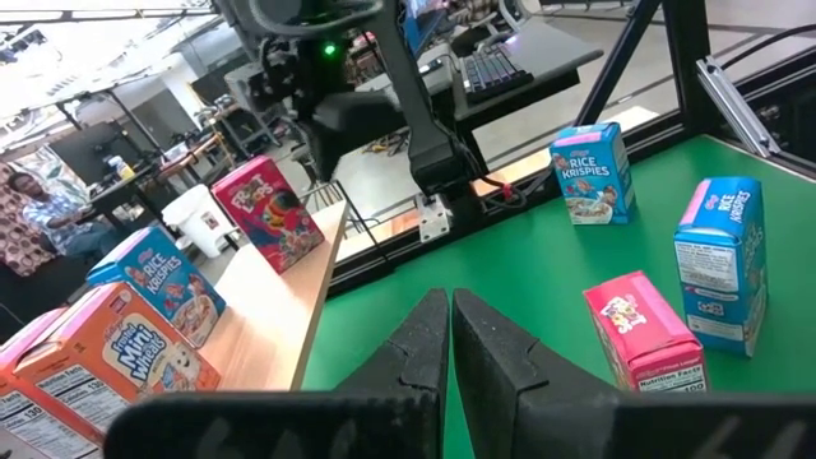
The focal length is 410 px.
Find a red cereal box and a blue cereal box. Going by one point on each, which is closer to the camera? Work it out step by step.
Red cereal box: pixel (653, 349), depth ≈ 23.4 cm
Blue cereal box: pixel (721, 230), depth ≈ 27.7 cm
Depths: 23.4 < 27.7
Closer: red cereal box
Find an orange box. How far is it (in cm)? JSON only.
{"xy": [111, 356], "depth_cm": 28.4}
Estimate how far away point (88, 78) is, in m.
4.010
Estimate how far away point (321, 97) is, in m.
0.391
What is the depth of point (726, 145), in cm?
54.4
